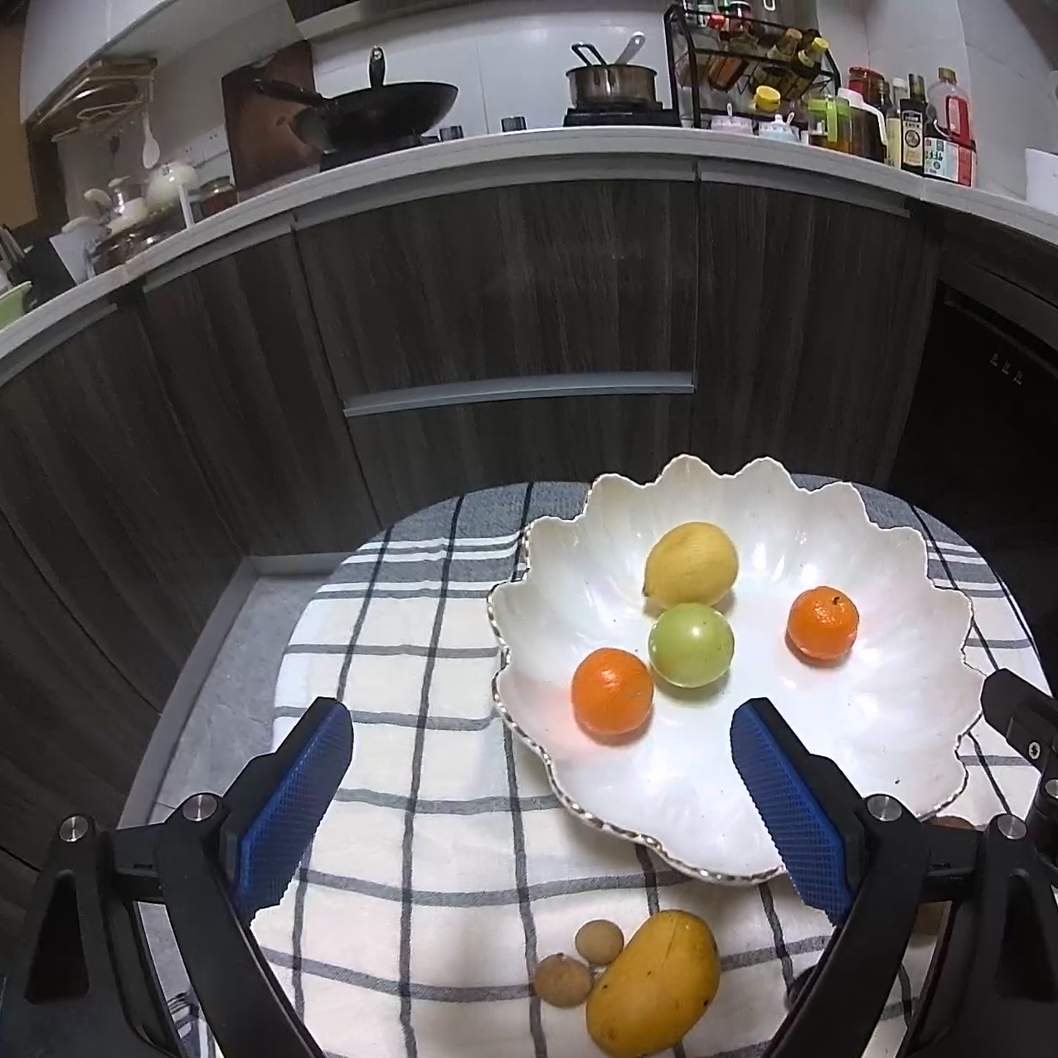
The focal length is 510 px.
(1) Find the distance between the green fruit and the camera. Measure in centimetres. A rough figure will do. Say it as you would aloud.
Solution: twenty-six centimetres
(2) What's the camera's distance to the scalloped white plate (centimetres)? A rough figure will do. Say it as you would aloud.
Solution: twenty-two centimetres
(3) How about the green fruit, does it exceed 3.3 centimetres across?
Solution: yes
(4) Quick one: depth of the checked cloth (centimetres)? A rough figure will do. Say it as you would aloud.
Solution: twenty-eight centimetres
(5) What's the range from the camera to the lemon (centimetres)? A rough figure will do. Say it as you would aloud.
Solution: thirty centimetres
